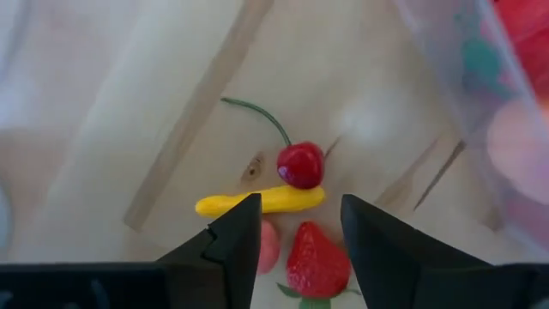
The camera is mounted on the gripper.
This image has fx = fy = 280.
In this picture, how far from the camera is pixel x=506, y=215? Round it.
6 inches.
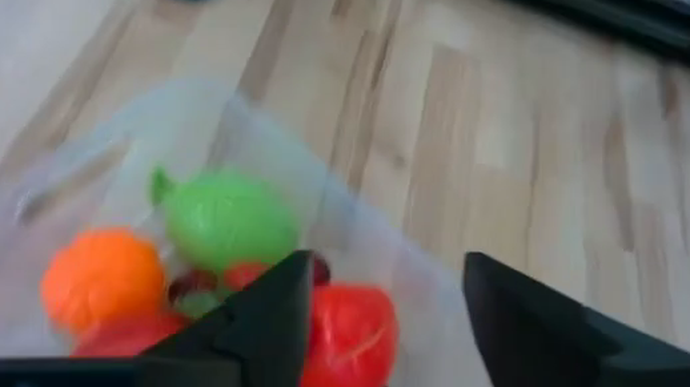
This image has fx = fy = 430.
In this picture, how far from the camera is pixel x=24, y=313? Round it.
8 inches.
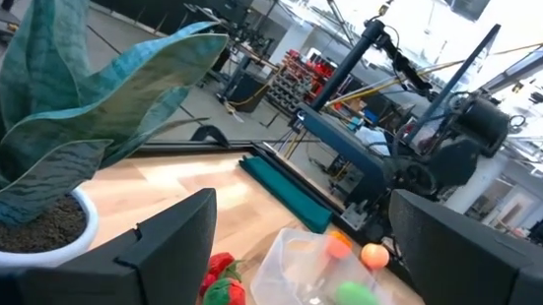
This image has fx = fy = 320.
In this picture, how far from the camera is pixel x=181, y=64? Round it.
6 inches.
